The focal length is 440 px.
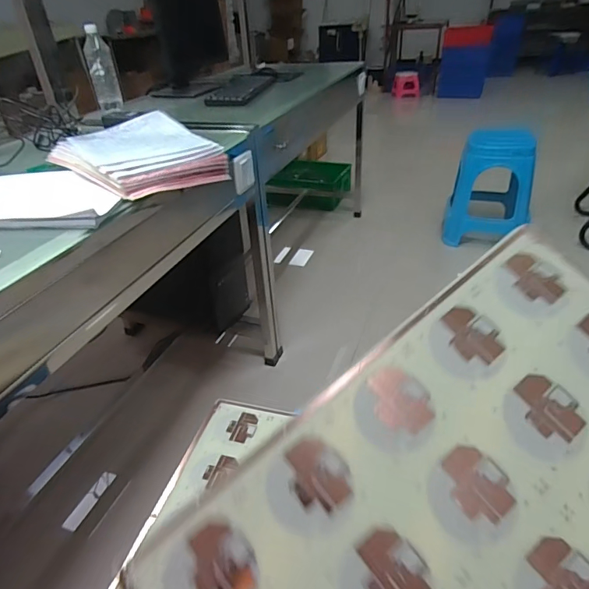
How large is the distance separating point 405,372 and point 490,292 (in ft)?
0.365

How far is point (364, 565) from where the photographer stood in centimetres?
29.9

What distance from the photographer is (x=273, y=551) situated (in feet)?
0.990

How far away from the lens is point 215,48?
1.549m

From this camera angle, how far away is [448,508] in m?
0.315

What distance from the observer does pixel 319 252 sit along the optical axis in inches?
84.84

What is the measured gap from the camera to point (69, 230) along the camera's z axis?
1.981ft

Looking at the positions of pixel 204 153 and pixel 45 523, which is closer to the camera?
pixel 204 153

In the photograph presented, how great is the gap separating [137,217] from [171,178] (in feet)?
0.312

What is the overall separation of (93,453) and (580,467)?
3.538 ft

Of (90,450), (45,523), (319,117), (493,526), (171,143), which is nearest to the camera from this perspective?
(493,526)

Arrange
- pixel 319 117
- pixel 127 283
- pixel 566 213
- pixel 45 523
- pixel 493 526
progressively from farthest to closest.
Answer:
pixel 566 213 > pixel 319 117 > pixel 45 523 > pixel 127 283 > pixel 493 526

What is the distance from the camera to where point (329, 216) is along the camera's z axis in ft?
7.053

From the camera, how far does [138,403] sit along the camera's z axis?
1.211 metres

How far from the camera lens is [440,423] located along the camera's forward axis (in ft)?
1.122

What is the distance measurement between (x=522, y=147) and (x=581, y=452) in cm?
169.7

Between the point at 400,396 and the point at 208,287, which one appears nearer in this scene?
the point at 400,396

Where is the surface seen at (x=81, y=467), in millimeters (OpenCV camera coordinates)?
(-517, 421, 1059)

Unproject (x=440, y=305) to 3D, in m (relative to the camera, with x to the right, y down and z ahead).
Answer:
(0.130, 0.010, 0.387)

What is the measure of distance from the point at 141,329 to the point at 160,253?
84.4 centimetres

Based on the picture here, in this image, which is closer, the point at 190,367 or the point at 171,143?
the point at 171,143

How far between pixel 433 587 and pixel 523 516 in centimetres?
8.3

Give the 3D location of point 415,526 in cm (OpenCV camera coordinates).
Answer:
(8.6, 16.5, 31.1)
